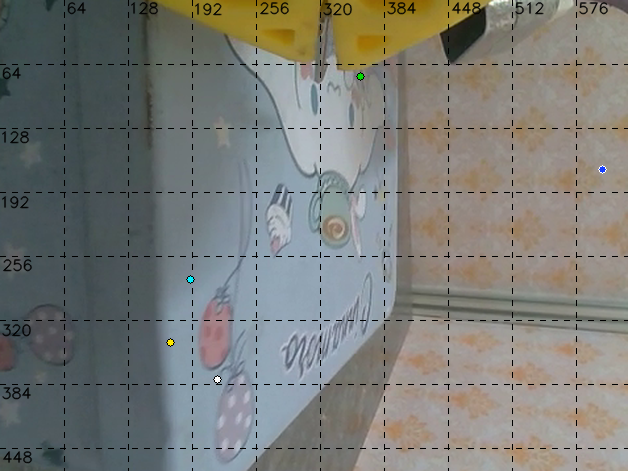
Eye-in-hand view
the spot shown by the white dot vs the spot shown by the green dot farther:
The spot shown by the green dot
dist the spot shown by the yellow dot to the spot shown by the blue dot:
72.0 centimeters
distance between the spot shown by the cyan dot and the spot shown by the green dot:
9.9 centimeters
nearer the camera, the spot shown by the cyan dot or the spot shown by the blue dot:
The spot shown by the cyan dot
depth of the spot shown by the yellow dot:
8.6 centimeters
